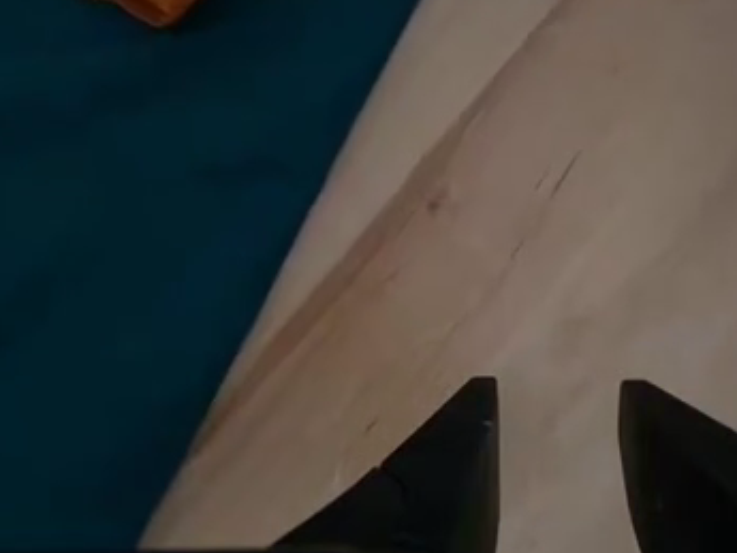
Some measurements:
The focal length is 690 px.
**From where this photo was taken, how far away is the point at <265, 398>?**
From the viewpoint of this photo, the point at <265, 398> is 17.8 centimeters away.

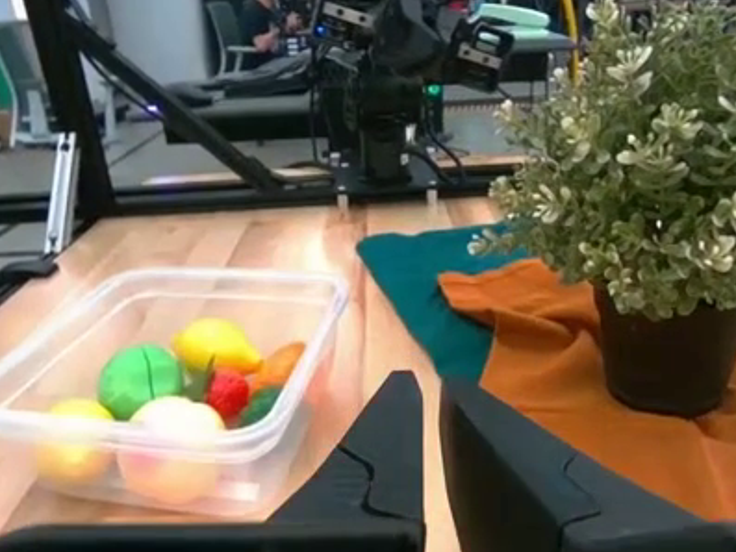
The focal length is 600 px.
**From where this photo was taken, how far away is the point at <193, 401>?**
From the viewpoint of this photo, the point at <193, 401> is 34.9 centimeters away.

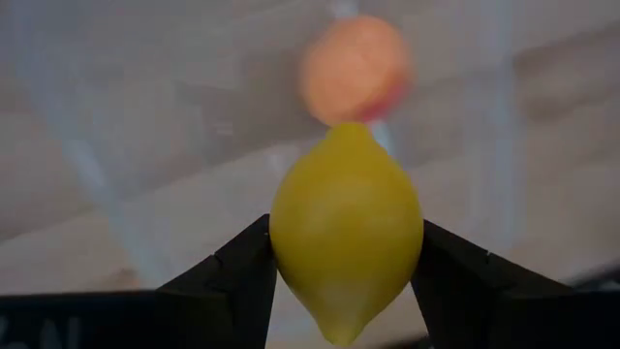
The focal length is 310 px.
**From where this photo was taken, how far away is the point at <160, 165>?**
From the viewpoint of this photo, the point at <160, 165> is 18.8 centimeters away.

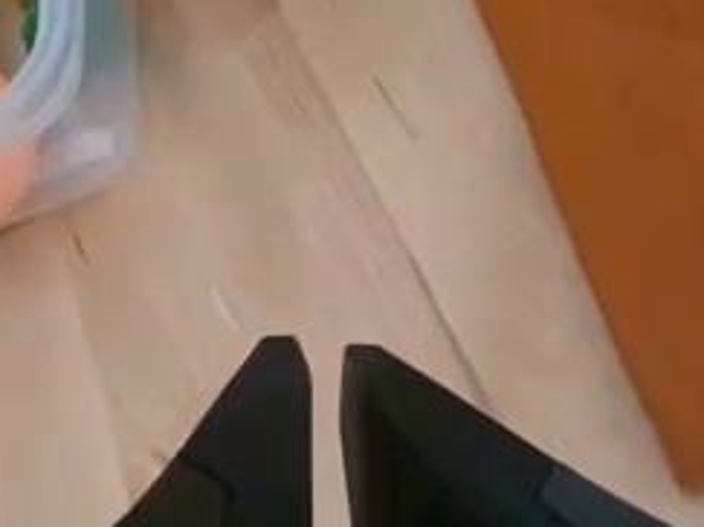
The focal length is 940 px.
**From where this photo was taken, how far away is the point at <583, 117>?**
From the viewpoint of this photo, the point at <583, 117> is 23.5 centimeters away.

